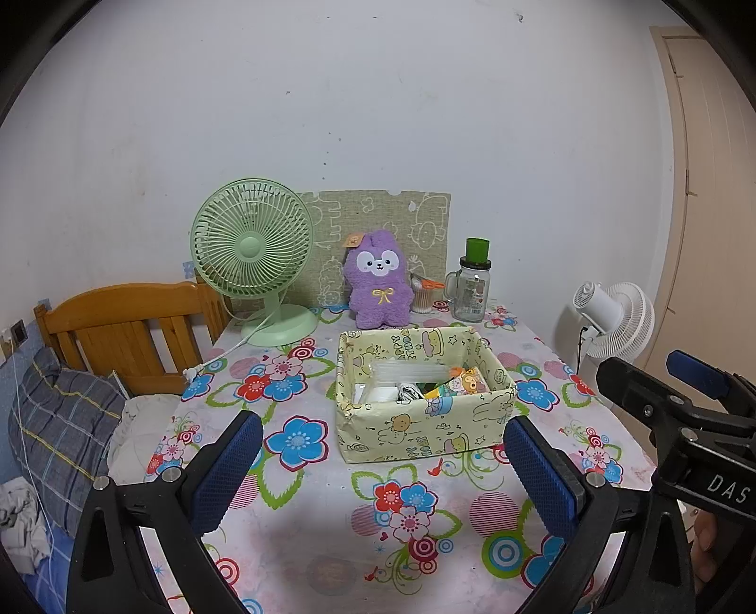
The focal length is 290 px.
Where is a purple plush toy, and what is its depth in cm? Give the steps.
Location: (376, 265)
Opposite edges: (351, 285), (406, 275)
Apparent span = sqrt((406 - 351)^2 + (285 - 275)^2) = 56 px
Physical span ≈ 11.9 cm
Depth = focal length * physical span / apparent span = 290 * 11.9 / 56 = 61.6 cm
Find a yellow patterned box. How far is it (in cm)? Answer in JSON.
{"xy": [444, 425], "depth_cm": 28.8}
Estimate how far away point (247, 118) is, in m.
0.48
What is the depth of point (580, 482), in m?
0.06
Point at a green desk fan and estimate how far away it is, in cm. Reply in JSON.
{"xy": [250, 239], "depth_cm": 40.4}
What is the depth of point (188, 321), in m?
0.66
